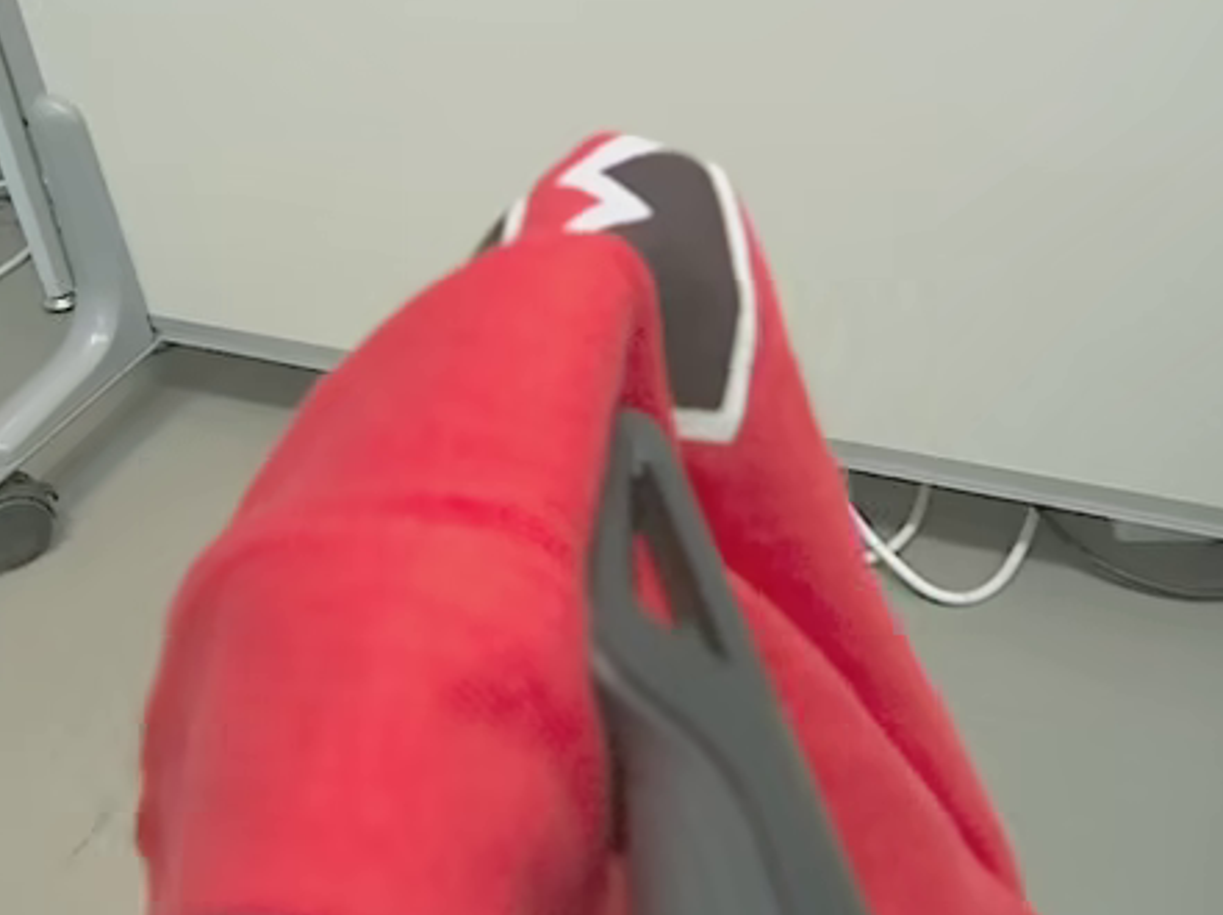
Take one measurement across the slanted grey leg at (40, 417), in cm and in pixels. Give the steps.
Physical size ≈ 25.9 cm
Edge pixels: (0, 568), (104, 183)
Size in the image = √((104 − 0)² + (568 − 183)²) = 399 px
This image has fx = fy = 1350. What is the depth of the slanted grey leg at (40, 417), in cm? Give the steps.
Depth = focal length × physical size / size in the image = 1350 × 25.9 / 399 = 87.6 cm
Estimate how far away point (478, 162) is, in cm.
75.3
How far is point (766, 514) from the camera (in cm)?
11.0
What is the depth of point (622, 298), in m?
0.085
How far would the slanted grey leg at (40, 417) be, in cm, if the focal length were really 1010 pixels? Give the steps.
Depth = focal length × physical size / size in the image = 1010 × 25.9 / 399 = 65.6 cm
